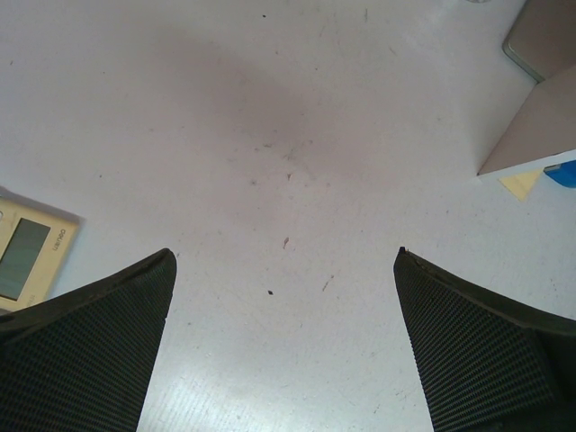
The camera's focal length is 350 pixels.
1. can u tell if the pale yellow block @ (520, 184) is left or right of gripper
I'm going with right.
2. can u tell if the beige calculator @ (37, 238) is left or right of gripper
I'm going with left.
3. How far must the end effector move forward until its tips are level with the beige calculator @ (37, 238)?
I'd say 3.2 in.
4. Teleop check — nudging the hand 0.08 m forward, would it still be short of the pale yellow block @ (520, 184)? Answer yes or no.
yes
